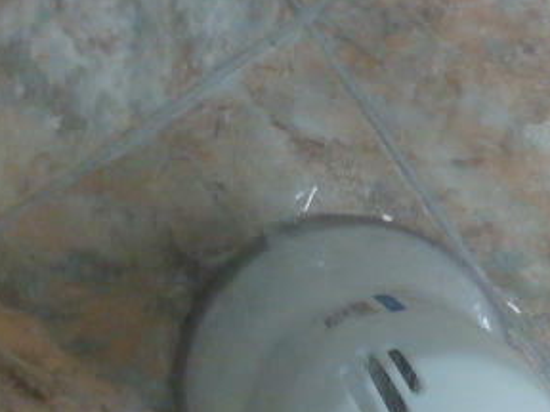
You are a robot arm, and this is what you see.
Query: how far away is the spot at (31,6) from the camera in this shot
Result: 0.47 metres
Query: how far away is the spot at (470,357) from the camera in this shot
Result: 0.33 metres
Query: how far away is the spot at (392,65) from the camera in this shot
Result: 0.49 metres
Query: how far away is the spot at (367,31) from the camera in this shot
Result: 0.48 metres
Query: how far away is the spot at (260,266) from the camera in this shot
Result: 0.47 metres
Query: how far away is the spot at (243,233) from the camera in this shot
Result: 0.49 metres
